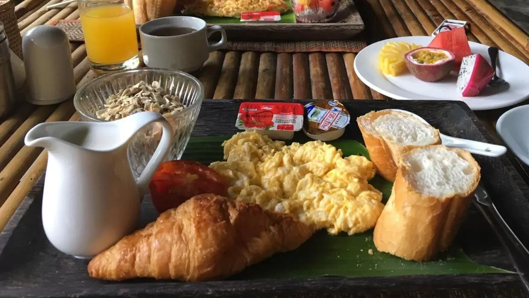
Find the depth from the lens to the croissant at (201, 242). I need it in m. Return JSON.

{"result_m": 0.398}

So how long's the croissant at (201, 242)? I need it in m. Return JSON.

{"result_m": 0.142}

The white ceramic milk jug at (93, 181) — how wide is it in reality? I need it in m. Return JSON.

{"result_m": 0.082}

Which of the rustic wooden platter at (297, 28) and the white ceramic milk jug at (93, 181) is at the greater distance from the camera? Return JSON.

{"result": "rustic wooden platter"}

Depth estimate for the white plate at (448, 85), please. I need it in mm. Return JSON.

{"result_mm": 645}

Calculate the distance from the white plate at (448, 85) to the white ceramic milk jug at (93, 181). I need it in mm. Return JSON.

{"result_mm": 380}

